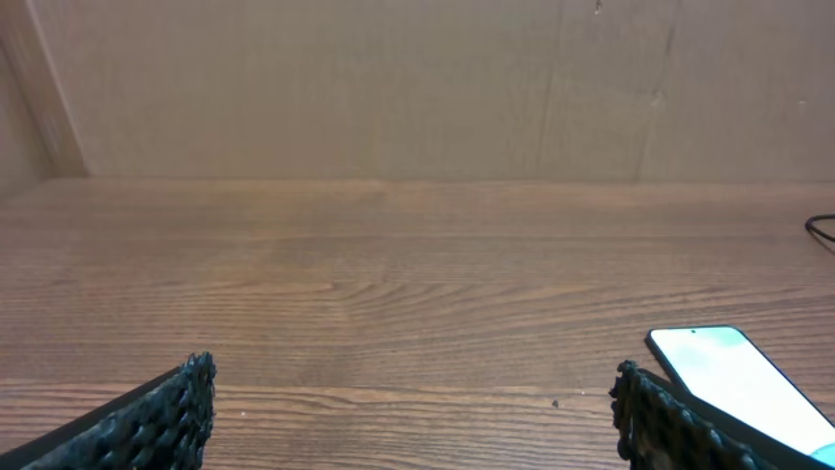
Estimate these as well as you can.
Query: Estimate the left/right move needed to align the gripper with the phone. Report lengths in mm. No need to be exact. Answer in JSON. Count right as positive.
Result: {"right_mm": 219}
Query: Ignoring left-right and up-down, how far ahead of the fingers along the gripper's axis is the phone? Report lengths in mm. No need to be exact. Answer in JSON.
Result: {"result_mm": 170}
